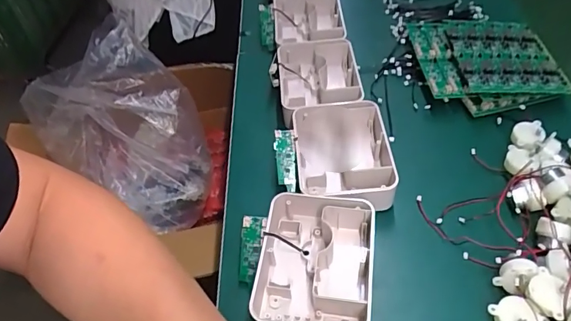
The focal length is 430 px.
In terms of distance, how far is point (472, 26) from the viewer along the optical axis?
58.0 centimetres

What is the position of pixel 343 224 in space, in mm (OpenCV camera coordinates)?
(58, 64, 431)

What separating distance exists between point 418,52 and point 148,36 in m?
0.666

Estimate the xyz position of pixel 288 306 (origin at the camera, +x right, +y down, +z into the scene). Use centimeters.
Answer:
(0.2, 13.1, 38.9)

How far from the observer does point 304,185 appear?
47.2 centimetres

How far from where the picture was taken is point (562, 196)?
416mm

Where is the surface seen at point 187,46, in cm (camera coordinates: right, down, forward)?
(-23.0, -26.7, 101.2)

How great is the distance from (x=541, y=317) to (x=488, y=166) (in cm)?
17.1

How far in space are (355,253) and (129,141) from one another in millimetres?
603

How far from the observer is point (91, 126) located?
90.2cm

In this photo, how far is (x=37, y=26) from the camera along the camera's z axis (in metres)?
1.686

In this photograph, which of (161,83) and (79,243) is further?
(161,83)

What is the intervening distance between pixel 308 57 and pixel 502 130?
261 millimetres

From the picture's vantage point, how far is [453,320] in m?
0.372

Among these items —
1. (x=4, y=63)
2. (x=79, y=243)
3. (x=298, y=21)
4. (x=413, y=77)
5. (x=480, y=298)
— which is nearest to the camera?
(x=79, y=243)

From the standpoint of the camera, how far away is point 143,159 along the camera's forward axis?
909 millimetres

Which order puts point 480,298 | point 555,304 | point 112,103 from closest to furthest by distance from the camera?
point 555,304, point 480,298, point 112,103

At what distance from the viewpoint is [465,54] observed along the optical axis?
546 millimetres

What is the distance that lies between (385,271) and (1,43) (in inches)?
64.75

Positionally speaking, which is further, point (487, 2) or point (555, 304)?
point (487, 2)

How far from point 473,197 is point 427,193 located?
4.6cm

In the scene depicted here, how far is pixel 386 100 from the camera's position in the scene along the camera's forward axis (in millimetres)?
560

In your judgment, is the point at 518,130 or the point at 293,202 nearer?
the point at 293,202
